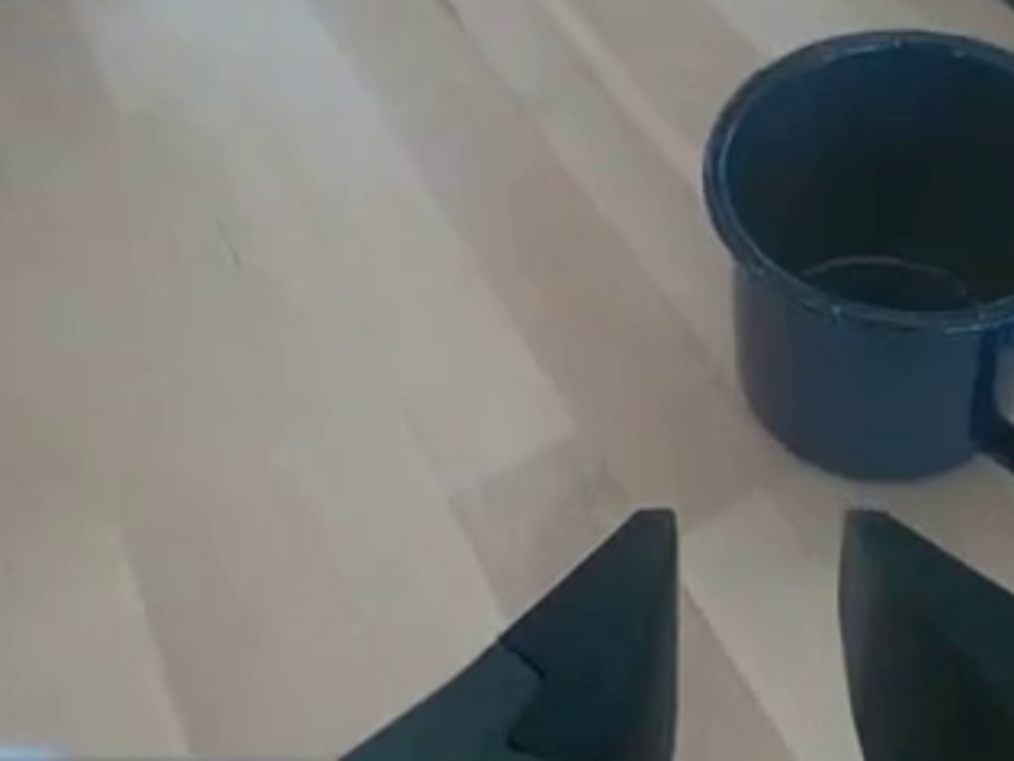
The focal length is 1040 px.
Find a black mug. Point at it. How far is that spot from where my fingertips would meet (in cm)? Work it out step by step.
Where the fingertips would meet: pixel (763, 586), depth ~ 10.9 cm
Black mug: pixel (909, 184), depth ~ 31.9 cm
Ahead = object depth - fingertip depth = 31.9 - 10.9 = 21.0 cm
Right of the fingertips ~ 6.5 cm
Down from the fingertips ~ -8.7 cm
Total distance = sqrt(ahead**2 + right**2 + down**2) = sqrt(21.0**2 + 6.5**2 + (-8.7)**2) = 23.6 cm
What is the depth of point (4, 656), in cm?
30.3
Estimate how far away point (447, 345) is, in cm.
35.3
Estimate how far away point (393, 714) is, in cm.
28.8
